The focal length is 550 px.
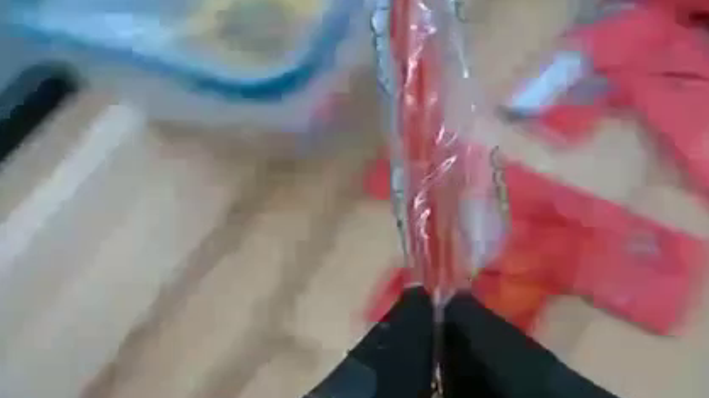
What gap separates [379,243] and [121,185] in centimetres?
14.9

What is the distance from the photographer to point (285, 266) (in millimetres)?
260

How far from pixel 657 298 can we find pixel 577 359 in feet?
0.143

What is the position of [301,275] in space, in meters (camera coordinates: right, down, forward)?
(-0.025, 0.036, 0.256)

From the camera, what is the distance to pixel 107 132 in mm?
327

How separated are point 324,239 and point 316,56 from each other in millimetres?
84

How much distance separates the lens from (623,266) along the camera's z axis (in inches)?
9.04

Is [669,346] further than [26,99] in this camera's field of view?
No

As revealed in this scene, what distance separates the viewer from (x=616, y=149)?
0.852 ft

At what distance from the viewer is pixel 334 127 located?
0.300m

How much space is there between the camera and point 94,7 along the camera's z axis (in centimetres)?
28.1

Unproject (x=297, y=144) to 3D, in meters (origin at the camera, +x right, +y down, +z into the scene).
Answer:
(-0.030, -0.029, 0.298)

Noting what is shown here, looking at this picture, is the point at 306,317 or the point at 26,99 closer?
the point at 306,317

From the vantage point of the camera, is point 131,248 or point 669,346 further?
point 131,248

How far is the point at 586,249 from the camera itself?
0.777 ft

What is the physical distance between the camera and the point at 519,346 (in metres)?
0.077

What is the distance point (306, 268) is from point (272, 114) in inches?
2.84

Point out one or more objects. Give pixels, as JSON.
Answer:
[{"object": "clear-wrapped red candy", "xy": [431, 144]}]
